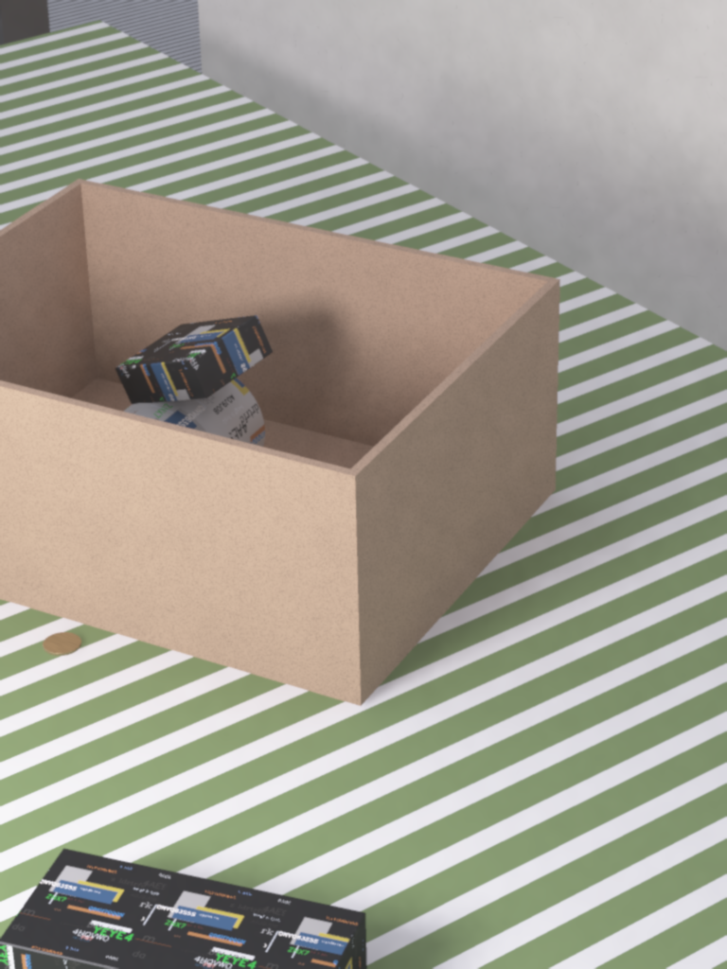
Question: Give me the direct distance from the coin near column 62, row 643 to the box near column 194, row 360. Reply in plain English.
Answer: I get 21 centimetres.

Question: What distance separates the coin near column 62, row 643 from the camera? Reply in plain English.
Answer: Estimated at 166 centimetres.

Question: Measure how far the point at column 100, row 537 and the point at column 87, row 914 are from each other. Reply in plain English.
Answer: About 34 centimetres apart.

Question: What distance is the point at column 478, row 573 from the camera at? Reply in plain English.
Answer: 172 centimetres, roughly.

Question: How far does the camera sit from the box near column 194, row 360? Reply in plain English.
Answer: Its depth is about 170 centimetres.

